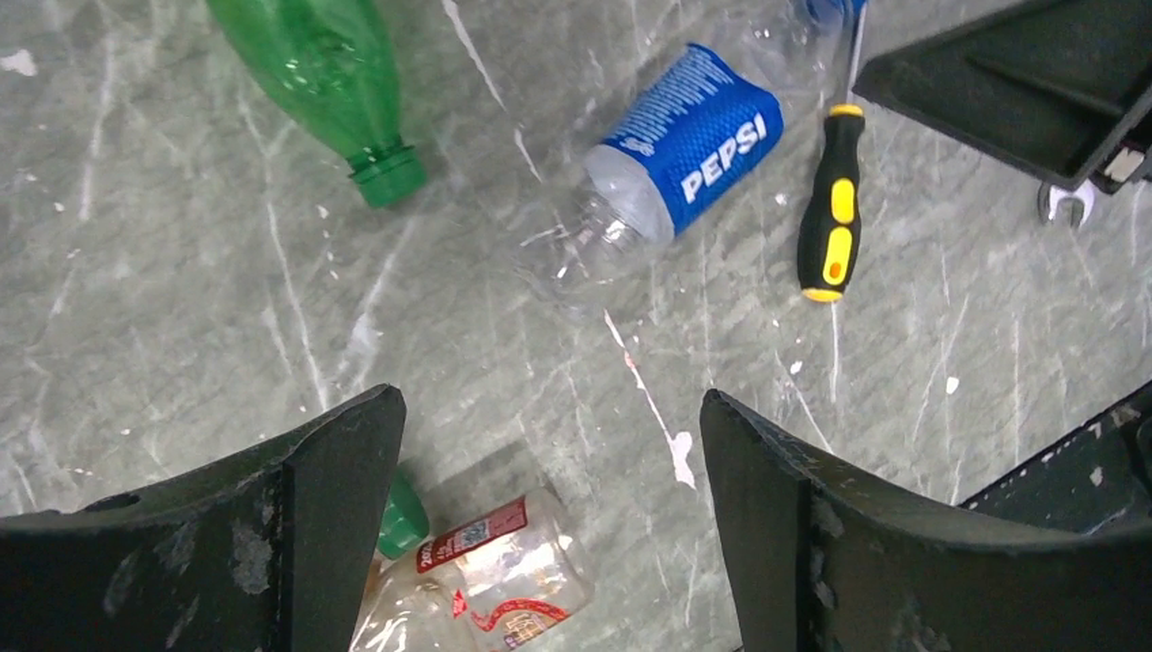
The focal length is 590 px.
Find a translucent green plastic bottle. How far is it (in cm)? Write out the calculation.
Pixel: (314, 48)
Opposite edges: (288, 112), (389, 41)
Apparent size = √((389 - 288)² + (112 - 41)²) = 123 px
Physical size ≈ 5.1 cm
Depth = focal length × physical size / apparent size = 590 × 5.1 / 123 = 24.5 cm
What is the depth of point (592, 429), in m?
0.313
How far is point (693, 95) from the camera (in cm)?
26.4
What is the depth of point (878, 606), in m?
0.063
